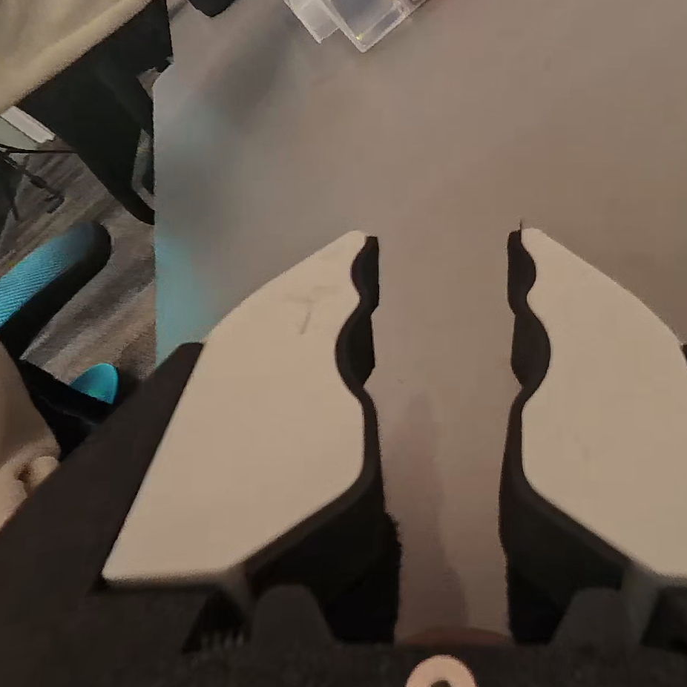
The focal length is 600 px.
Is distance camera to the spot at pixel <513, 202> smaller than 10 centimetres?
No.
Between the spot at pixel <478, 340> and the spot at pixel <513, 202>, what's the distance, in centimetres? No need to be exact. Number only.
6
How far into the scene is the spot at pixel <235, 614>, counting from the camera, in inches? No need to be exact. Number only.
3
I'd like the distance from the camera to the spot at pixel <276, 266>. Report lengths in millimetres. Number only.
321
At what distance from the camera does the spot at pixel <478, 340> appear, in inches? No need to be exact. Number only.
8
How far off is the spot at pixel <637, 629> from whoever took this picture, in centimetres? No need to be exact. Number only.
6
